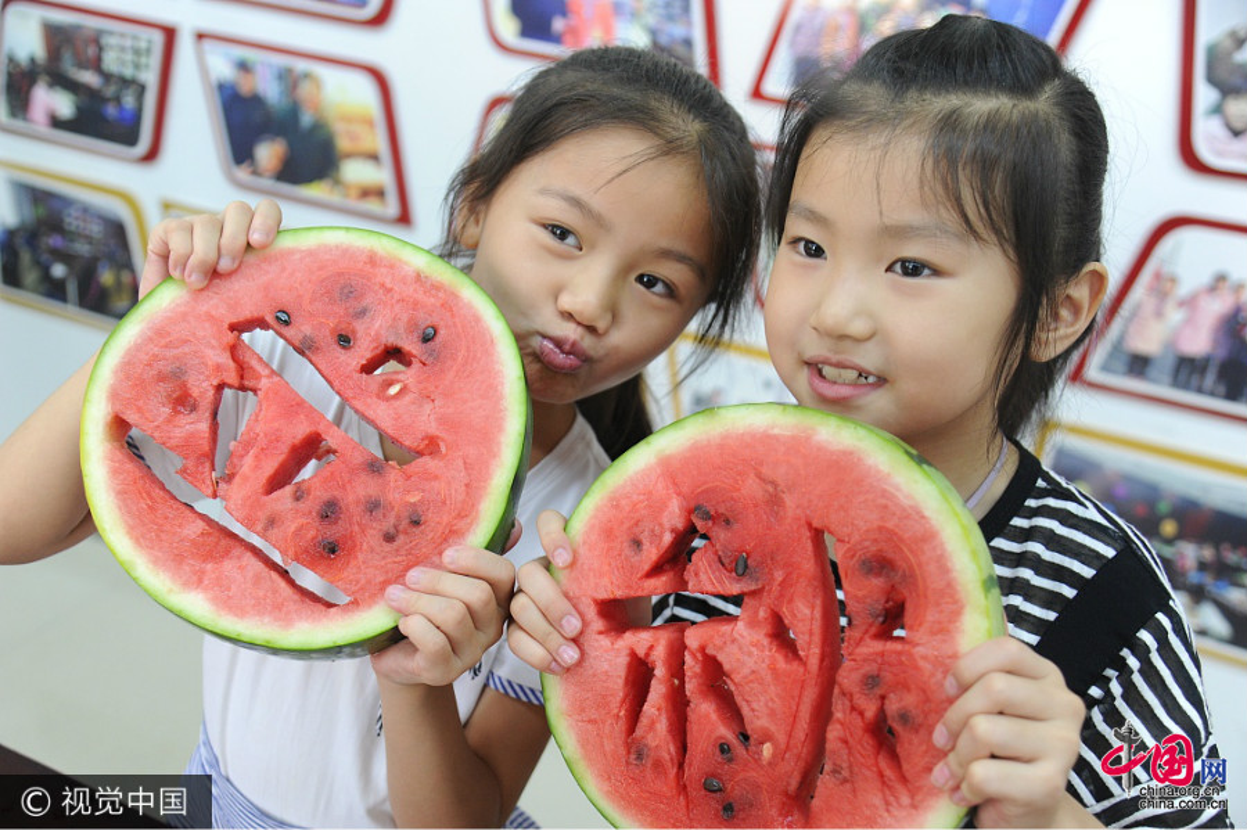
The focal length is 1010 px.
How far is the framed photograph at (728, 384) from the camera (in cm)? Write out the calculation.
Edge pixels: (647, 386), (772, 364)
True size ~ 32.6 cm
Apparent size = sqrt((772 - 647)**2 + (386 - 364)**2) = 127 px
Distance from the camera = focal length * true size / apparent size = 1010 * 32.6 / 127 = 259.3 cm
